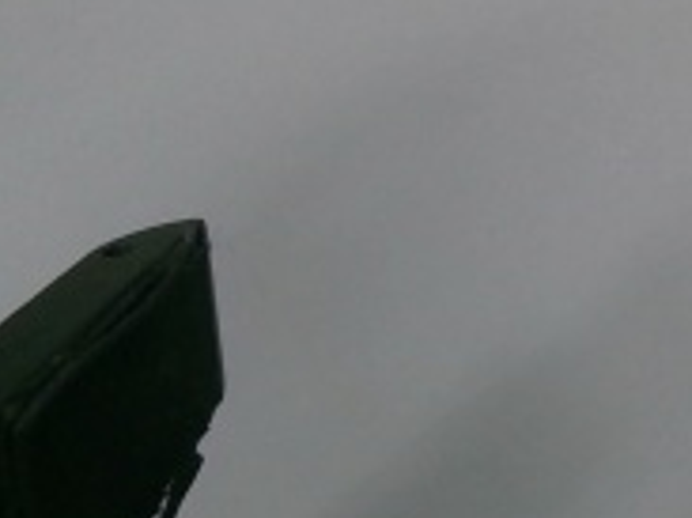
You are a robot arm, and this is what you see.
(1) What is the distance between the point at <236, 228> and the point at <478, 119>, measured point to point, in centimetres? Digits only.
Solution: 5.9
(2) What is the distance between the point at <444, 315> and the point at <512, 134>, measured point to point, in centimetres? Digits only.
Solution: 4.7
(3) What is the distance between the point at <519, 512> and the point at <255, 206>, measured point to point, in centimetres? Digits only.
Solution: 8.6
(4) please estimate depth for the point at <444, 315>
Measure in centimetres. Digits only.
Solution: 16.4
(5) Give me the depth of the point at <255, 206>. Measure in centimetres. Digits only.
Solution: 18.6
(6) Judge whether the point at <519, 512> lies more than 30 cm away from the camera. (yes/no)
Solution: No.
